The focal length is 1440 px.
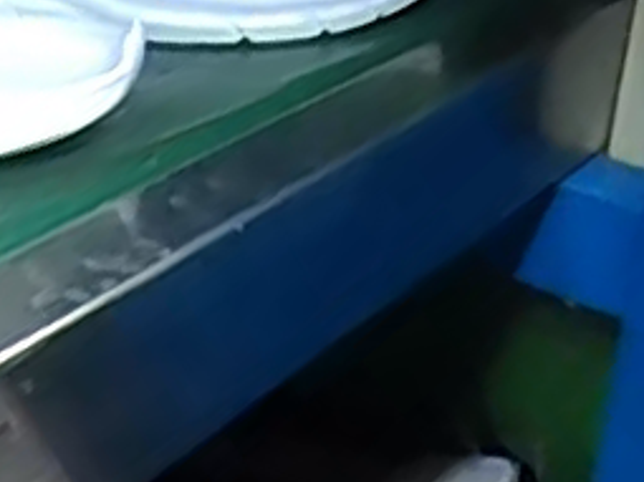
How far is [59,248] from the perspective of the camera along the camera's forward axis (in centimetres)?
42.0

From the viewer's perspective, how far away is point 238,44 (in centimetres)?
58.2

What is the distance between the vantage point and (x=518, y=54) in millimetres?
673

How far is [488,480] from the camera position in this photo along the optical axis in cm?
84.2

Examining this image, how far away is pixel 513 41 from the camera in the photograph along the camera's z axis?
2.214 feet

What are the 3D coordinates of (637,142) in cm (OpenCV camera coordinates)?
(14.5, -4.5, 67.2)

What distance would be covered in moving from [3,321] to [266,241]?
207mm

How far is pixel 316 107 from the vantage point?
539mm

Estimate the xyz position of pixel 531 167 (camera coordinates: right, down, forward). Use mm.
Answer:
(100, -35, 691)

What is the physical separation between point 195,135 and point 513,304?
1.156 ft

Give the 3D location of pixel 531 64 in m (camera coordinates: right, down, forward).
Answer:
(0.098, -0.083, 0.678)

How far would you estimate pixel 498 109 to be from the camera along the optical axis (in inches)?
26.37

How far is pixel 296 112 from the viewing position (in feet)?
1.734

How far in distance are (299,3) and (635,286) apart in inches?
8.34

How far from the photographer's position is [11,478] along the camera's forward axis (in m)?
0.658
